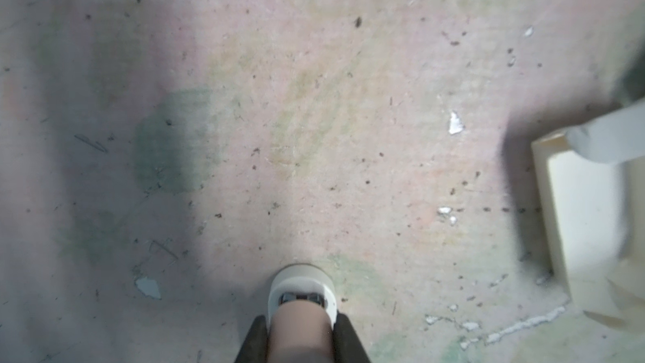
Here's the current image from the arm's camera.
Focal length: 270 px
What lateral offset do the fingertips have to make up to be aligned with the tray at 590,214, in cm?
right 10.4
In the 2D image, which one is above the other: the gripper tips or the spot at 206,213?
the spot at 206,213
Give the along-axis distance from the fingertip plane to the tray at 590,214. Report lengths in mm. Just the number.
17
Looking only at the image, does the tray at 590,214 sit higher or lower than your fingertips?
higher
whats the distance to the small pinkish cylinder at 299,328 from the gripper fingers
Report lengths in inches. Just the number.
0.5
